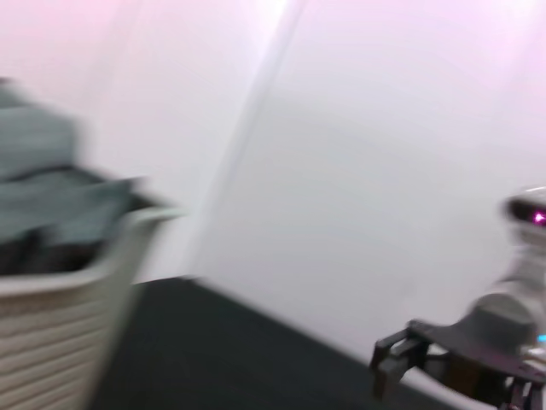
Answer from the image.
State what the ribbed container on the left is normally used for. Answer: It is a basket, normally used for holding and carrying things such as laundry.
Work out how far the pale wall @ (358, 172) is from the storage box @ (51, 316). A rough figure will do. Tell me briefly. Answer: Around 77cm.
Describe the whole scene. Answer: A pale ribbed basket filled with grey-green and dark fabric sits at the left, beside a black surface. At the lower right is part of a robot arm with a dark gripper and small glowing lights. Plain white panels fill the background, with a pinkish tint near the top, and the image is blurry.
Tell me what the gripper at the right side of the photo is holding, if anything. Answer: The gripper does not appear to be holding anything.
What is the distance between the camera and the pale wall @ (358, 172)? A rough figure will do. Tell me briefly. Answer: Close to 96cm.
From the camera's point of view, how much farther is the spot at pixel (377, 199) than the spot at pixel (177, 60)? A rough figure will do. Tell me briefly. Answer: Depth difference is 27cm.
